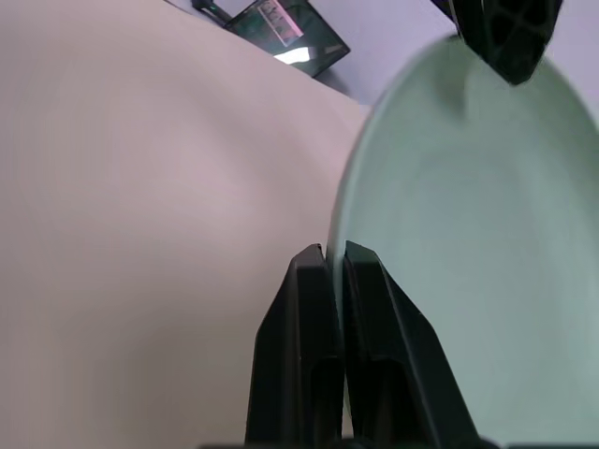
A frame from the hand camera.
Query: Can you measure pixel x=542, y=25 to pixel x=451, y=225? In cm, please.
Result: Somewhere around 7.3cm.
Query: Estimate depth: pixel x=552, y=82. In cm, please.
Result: Around 15.0cm.
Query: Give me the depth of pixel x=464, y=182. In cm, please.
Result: I'd say 14.1cm.
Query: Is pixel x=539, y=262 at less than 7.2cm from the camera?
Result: No
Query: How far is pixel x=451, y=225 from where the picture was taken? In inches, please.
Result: Depth: 5.3in.
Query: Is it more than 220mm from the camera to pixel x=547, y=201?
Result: No
